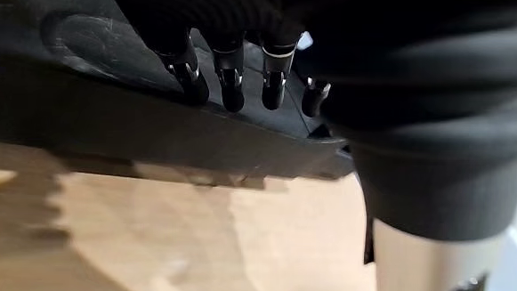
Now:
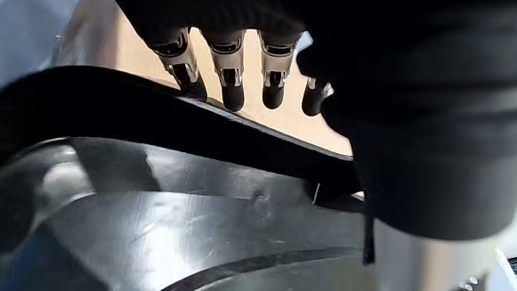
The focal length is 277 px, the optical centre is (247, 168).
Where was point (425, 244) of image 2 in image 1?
on the gripper
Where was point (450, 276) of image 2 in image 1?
on the gripper
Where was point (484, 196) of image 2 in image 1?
on the gripper
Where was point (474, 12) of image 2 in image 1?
on the gripper
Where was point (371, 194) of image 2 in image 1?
on the gripper
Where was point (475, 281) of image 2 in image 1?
on the gripper
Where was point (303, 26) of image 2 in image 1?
on the gripper
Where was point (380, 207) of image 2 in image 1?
on the gripper
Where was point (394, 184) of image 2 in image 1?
on the gripper
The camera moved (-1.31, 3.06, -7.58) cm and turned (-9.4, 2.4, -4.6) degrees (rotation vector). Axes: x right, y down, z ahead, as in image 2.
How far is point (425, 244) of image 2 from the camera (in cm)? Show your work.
Same point in image 1: it moves with the camera, so can't triangulate
Estimated depth ≈ 6.1 cm
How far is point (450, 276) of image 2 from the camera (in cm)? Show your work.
Same point in image 1: it moves with the camera, so can't triangulate
Estimated depth ≈ 6.2 cm
